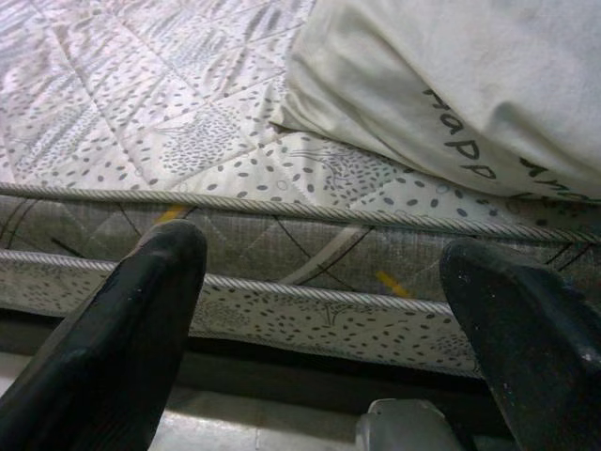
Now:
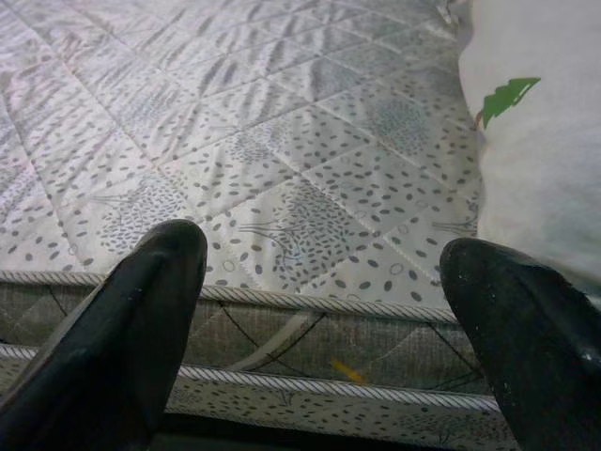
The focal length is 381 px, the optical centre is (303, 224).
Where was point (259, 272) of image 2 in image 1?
[311, 190]
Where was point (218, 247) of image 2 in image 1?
[271, 170]
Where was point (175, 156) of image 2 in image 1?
[225, 94]
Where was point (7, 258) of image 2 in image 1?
[82, 180]
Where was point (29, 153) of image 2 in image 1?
[91, 94]
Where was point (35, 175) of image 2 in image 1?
[98, 112]
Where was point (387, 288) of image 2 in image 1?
[433, 205]
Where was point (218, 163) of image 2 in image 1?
[267, 99]
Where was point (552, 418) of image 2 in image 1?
on the gripper
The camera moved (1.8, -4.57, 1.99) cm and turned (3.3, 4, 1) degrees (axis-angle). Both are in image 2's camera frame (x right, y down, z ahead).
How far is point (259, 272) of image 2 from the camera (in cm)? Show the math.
Same point in image 1: (311, 190)
Lens distortion: small
With the camera's turn undone = (311, 190) rotated by (-3.3, -4, -1) degrees = (284, 212)
Disparity in y = 212 - 272 = -60 px
Pixels from centre = 212 - 224 = -12 px
Depth = (focal length * move down - pixels from centre * move ahead) / disparity = (381 * (-4.57) - (-12) * 1.99) / (-60) = (-1741.17 - (-23.88)) / (-60) = -1717.29 / (-60) = 28.6 cm
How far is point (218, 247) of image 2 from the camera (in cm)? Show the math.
Same point in image 1: (271, 170)
Lens distortion: small
With the camera's turn undone = (271, 170) rotated by (-3.3, -4, -1) degrees = (244, 193)
Disparity in y = 193 - 247 = -54 px
Pixels from centre = 193 - 224 = -31 px
Depth = (focal length * move down - pixels from centre * move ahead) / disparity = (381 * (-4.57) - (-31) * 1.99) / (-54) = (-1741.17 - (-61.69)) / (-54) = -1679.48 / (-54) = 31.1 cm
